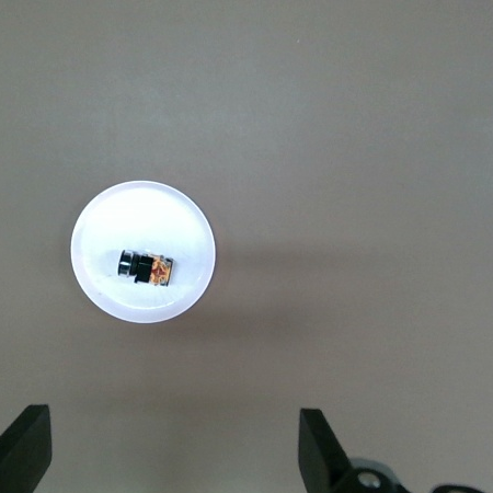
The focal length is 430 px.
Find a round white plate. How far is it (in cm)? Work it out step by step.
Pixel: (141, 216)
Opposite edges: (71, 251), (215, 251)
Size in the image = 215 - 71 = 144 px
True size ≈ 18.5 cm
Depth = focal length × true size / size in the image = 430 × 18.5 / 144 = 55.2 cm
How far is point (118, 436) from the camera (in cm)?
61.4
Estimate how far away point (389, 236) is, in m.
0.559
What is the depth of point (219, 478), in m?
0.627
